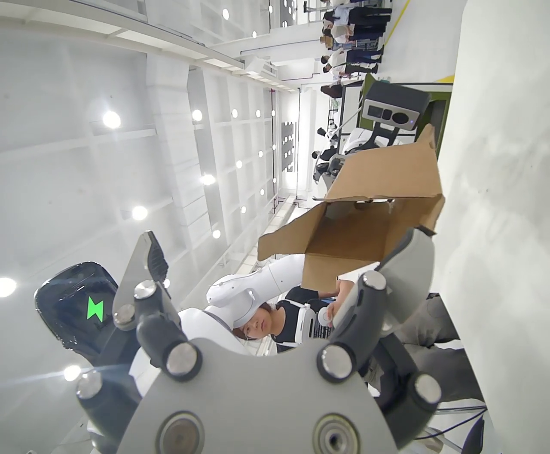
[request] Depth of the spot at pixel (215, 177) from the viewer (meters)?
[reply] 5.34 m.
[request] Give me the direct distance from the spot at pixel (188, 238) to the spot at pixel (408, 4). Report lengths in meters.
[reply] 5.56 m.
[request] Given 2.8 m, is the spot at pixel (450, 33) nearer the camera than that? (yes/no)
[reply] Yes.
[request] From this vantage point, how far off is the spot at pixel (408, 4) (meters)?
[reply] 2.23 m.
